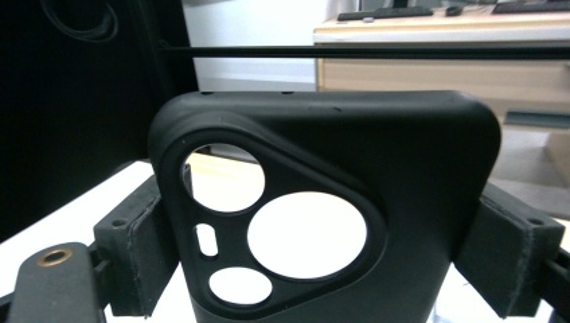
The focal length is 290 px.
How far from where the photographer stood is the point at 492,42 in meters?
1.036

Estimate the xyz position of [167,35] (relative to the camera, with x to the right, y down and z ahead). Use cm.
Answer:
(-56.1, -60.3, 139.7)

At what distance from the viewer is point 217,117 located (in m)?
0.066

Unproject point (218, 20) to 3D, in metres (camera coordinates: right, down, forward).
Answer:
(-0.336, -0.717, 1.488)

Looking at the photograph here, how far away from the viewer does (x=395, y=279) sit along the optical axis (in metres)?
0.082

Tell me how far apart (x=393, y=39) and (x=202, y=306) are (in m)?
1.316

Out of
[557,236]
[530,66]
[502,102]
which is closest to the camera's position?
[557,236]

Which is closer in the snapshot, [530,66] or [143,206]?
[143,206]

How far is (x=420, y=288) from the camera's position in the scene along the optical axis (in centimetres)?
8.4

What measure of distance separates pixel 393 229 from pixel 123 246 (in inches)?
2.58

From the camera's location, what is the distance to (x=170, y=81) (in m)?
1.498

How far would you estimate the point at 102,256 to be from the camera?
6.7 cm

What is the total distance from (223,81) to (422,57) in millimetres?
1098

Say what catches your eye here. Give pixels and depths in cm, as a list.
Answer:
- case (403, 167): 6.9 cm

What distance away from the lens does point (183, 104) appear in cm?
6.8

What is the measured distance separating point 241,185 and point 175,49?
3.637 feet

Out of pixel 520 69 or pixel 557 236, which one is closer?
pixel 557 236

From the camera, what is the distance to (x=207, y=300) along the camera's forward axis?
0.278 ft
